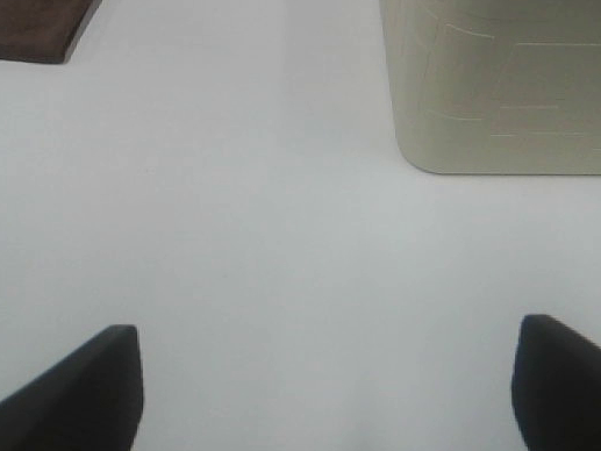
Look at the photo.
Point <158, 335> is at a depth of 355 millimetres.
Seen from the camera, point <493, 274> lies at a depth of 378 millimetres.
In camera coordinates, point <310, 260> has a depth of 383 millimetres.
Out of point <134, 15> and point <395, 85>, closest to the camera is point <395, 85>.
